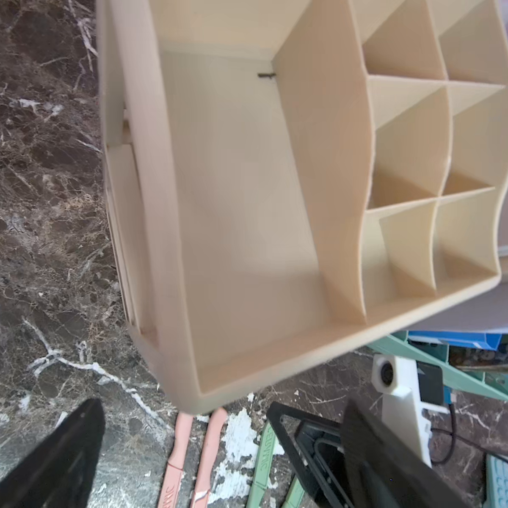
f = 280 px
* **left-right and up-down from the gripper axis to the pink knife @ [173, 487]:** left 2 inches / down 11 inches
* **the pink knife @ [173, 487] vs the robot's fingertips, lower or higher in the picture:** lower
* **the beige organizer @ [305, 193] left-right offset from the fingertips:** right 2 inches
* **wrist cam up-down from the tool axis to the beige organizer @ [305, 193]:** up 2 inches
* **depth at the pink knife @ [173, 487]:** 13 inches
